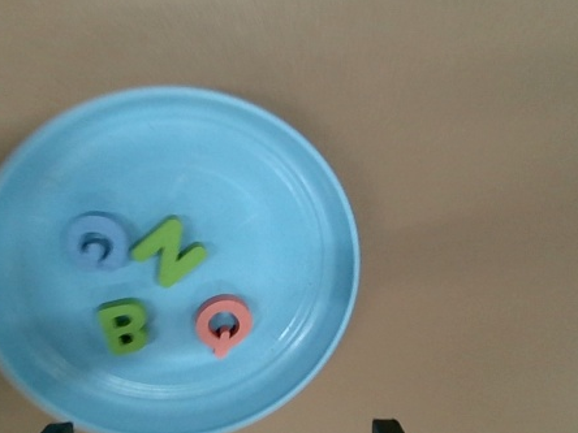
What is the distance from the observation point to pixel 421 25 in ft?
0.896

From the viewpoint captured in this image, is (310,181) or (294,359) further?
(294,359)

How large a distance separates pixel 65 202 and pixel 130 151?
4.2 cm

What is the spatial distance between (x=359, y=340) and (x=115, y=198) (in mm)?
173

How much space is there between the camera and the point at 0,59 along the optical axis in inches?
8.97

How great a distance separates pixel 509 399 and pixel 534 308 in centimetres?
7.3

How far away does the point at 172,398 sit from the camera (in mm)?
290

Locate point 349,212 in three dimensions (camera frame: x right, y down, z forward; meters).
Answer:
(0.031, -0.002, 0.264)

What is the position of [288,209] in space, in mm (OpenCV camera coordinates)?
(-1, -3, 277)

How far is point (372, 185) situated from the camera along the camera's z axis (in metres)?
0.292

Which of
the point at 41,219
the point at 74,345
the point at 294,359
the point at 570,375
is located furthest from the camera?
the point at 570,375

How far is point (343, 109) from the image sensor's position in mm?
275

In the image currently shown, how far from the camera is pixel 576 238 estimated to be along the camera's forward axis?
0.338 m

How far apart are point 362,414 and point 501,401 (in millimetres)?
107

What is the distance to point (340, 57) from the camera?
267 millimetres

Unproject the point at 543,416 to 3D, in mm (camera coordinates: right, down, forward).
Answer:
(190, 150, 379)

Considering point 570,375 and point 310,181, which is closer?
point 310,181

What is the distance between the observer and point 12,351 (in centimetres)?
24.6

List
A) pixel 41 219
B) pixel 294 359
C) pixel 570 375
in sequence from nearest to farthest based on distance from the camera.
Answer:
1. pixel 41 219
2. pixel 294 359
3. pixel 570 375

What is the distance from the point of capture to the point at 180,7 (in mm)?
242

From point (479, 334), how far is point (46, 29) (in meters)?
0.313

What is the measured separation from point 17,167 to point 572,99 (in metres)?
0.304

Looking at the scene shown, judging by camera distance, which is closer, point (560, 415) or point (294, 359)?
point (294, 359)
